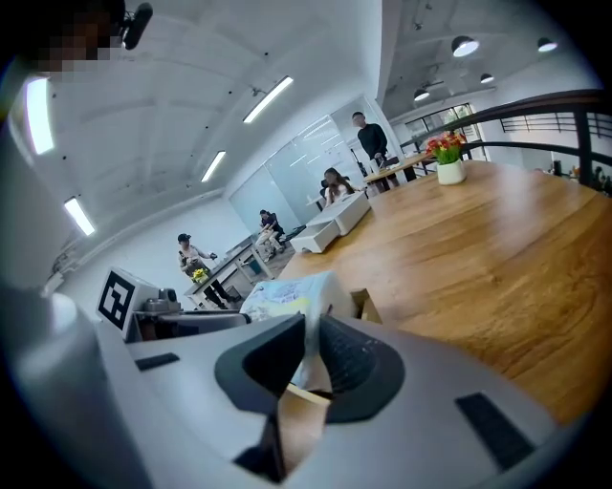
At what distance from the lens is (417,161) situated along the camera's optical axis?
1147mm

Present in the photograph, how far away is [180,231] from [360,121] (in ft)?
16.98

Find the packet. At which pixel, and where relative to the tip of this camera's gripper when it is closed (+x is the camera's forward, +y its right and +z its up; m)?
(287, 296), offset (0.025, -0.016, 0.001)

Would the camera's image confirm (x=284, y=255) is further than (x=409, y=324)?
Yes

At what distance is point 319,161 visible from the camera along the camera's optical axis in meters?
3.26

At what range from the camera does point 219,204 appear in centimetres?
450.8

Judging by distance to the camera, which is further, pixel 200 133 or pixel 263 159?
pixel 263 159

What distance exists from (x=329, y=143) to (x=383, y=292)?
369.4 centimetres

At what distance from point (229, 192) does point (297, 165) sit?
107.68 inches

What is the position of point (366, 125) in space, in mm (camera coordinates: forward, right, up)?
(1791, 863, 1815)

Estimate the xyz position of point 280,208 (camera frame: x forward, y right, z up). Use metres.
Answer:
(4.229, -0.917, 1.017)

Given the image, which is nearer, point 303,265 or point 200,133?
point 303,265

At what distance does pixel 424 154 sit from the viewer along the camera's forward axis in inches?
50.14

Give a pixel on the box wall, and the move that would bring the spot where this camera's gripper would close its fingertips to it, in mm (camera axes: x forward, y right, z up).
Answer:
(366, 306), offset (33, 66, -15)

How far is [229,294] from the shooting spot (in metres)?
2.53

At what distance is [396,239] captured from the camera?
326mm

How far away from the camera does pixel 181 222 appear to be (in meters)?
3.47

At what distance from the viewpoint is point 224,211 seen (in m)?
4.59

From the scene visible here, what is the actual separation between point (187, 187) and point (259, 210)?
2388 mm
